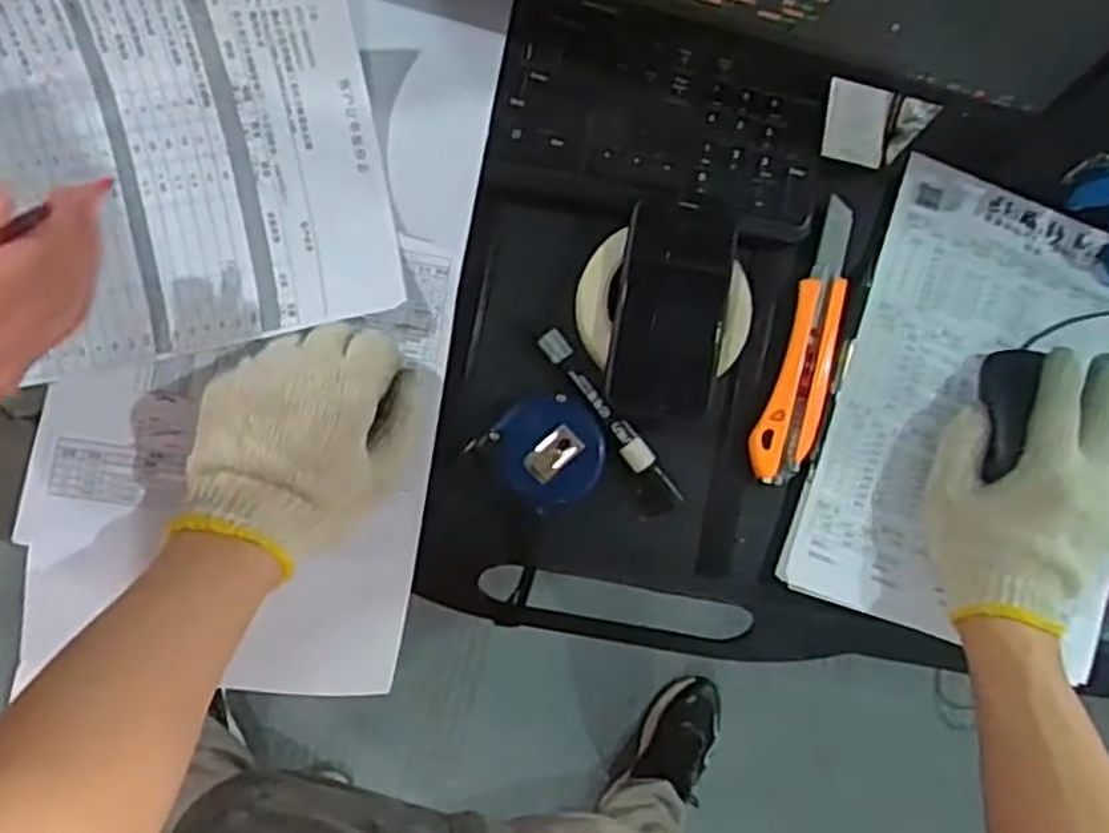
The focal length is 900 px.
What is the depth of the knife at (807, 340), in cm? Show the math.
Edges: (851, 208), (762, 482)
True span across the view ~ 18.2 cm
Apparent span = sqrt((851 - 762)**2 + (482 - 208)**2) = 288 px
Distance from the camera = focal length * true span / apparent span = 900 * 18.2 / 288 = 56.9 cm
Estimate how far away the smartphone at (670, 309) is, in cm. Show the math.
Edges: (687, 205), (654, 419)
True span across the view ~ 13.3 cm
Apparent span = sqrt((687 - 654)**2 + (419 - 205)**2) = 217 px
Distance from the camera = focal length * true span / apparent span = 900 * 13.3 / 217 = 55.2 cm
